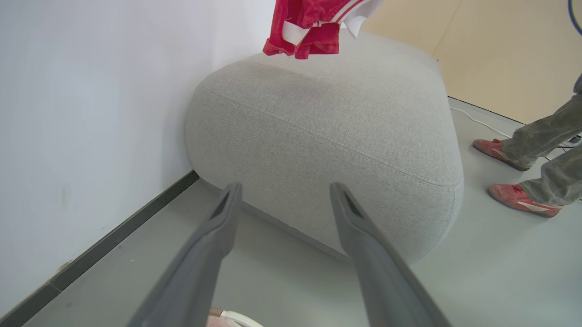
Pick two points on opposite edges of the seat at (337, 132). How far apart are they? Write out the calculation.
True span ≈ 51.8 cm
Opposite edges: (218, 70), (462, 198)
Span in pixels = √((462 − 218)² + (198 − 70)²) = 276 px
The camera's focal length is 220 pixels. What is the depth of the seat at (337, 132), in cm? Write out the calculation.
Distance from the camera = focal length × true span ÷ span in pixels = 220 × 51.8 ÷ 276 = 41.3 cm
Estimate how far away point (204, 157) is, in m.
0.501
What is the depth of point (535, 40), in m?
1.347
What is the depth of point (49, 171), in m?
0.330
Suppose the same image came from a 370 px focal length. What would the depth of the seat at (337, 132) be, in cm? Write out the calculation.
Distance from the camera = focal length × true span ÷ span in pixels = 370 × 51.8 ÷ 276 = 69.4 cm
